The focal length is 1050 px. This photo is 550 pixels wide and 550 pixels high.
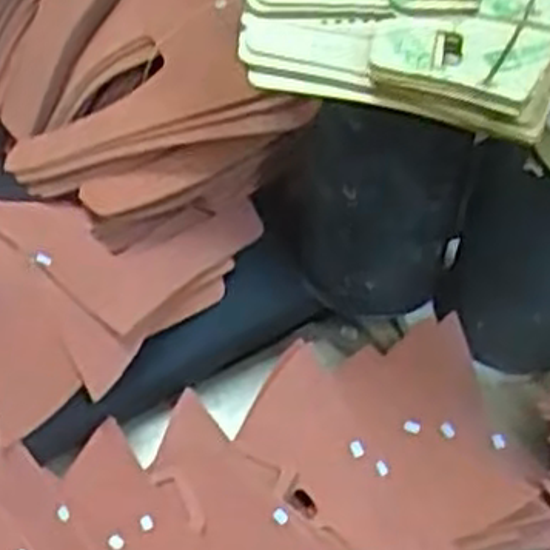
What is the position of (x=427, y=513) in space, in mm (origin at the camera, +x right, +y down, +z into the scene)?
(85, 132, 575)

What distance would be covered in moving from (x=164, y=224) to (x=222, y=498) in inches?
7.50

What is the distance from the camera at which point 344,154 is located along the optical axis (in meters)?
0.582

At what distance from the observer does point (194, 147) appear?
651 mm

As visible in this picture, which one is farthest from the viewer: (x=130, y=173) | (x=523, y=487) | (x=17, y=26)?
(x=17, y=26)

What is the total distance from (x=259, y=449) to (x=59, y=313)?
137 mm

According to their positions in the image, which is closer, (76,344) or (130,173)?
(76,344)

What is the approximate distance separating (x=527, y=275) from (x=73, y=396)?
269 millimetres

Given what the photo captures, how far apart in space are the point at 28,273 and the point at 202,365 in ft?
0.404

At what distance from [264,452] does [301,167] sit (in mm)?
185

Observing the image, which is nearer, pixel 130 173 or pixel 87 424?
pixel 87 424

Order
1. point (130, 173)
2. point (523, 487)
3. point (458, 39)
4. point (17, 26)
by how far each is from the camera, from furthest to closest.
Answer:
point (17, 26) → point (130, 173) → point (523, 487) → point (458, 39)

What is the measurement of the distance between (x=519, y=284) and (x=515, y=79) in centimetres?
15.8

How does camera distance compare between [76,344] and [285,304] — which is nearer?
[76,344]

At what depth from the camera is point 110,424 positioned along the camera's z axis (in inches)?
23.48

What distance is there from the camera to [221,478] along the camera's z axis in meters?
0.586

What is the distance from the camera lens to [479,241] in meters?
0.628

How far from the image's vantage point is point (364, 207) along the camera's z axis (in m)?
0.601

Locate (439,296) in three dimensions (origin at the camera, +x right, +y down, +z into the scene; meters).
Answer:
(0.104, 0.014, 0.665)

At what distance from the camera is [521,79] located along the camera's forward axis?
50.2cm

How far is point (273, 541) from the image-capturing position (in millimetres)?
550

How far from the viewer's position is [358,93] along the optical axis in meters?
0.515

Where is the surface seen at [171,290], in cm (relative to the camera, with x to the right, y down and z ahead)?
(-6.3, 0.9, 63.9)
